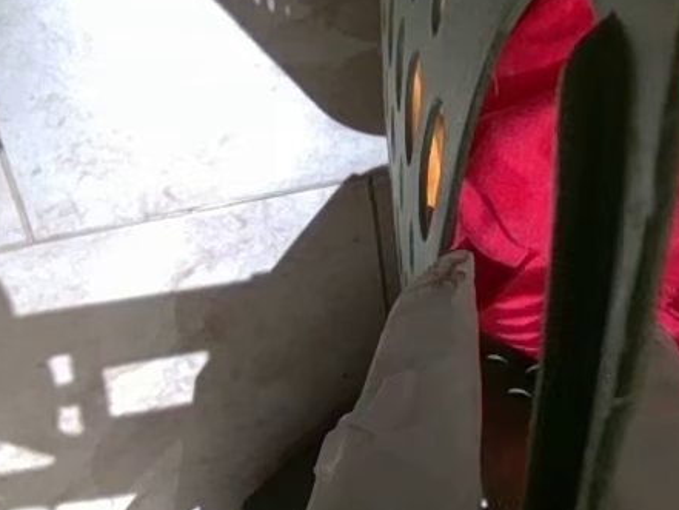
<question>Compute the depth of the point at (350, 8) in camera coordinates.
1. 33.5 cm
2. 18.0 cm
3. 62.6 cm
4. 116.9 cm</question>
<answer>3</answer>
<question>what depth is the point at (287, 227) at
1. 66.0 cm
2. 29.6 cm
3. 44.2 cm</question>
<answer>1</answer>
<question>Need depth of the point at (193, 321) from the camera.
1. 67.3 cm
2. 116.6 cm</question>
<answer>1</answer>
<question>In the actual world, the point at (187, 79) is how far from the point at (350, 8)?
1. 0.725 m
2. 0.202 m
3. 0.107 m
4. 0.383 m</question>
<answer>3</answer>
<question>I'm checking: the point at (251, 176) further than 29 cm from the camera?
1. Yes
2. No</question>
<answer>1</answer>
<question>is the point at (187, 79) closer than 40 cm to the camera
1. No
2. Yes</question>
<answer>1</answer>
